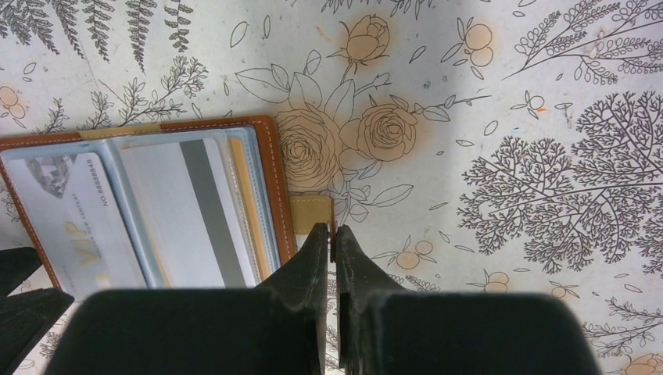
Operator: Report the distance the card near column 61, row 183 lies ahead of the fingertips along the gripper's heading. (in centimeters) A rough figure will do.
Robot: 3 cm
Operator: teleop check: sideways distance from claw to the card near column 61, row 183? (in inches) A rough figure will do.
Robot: 6 in left
